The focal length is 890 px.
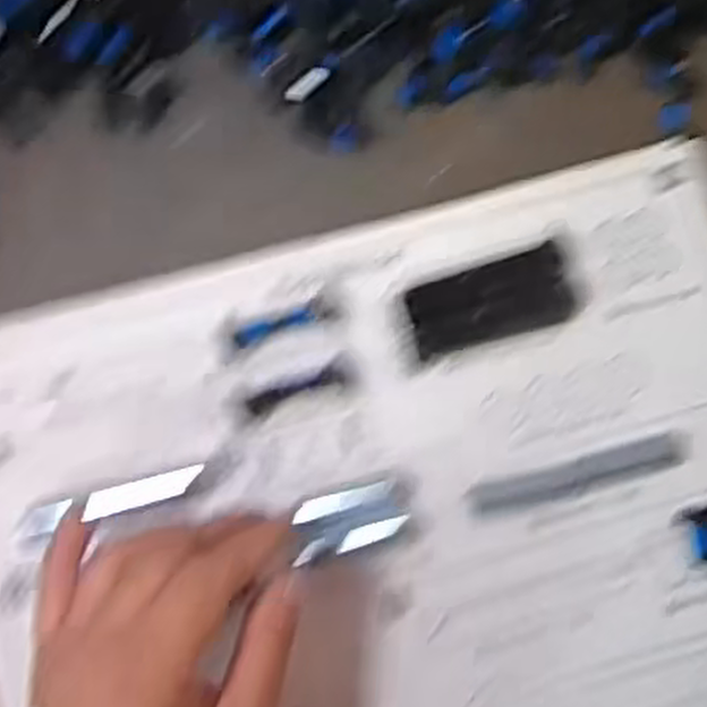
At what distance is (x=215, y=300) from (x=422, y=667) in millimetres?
194

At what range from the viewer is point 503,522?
1.339 feet

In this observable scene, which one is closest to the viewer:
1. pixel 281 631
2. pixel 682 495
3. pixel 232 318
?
pixel 281 631

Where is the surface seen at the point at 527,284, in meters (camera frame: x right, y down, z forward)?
(0.085, -0.033, 0.421)

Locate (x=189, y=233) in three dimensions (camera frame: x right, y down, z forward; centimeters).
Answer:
(-7.6, -5.9, 47.1)

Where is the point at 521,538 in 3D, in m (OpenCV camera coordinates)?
(0.079, 0.085, 0.405)

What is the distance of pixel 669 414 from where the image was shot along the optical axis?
16.09 inches

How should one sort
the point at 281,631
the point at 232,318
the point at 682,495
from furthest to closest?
the point at 232,318 → the point at 682,495 → the point at 281,631

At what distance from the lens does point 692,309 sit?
0.408 m

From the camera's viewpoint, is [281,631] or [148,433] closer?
[281,631]

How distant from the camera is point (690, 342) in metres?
0.407

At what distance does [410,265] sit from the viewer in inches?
17.00

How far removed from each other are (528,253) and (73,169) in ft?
0.749

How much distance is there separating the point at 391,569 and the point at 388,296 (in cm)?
12.6

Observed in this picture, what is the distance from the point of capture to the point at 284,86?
46.9 centimetres

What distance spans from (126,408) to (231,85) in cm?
16.9

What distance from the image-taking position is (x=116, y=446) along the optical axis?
44.3 centimetres

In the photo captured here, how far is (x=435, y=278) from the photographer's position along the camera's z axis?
42.5 cm

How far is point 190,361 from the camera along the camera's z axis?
1.453 feet

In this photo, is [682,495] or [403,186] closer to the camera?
[682,495]

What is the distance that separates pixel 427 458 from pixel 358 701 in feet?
0.364

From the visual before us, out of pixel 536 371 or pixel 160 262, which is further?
pixel 160 262

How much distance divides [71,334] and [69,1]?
162 millimetres
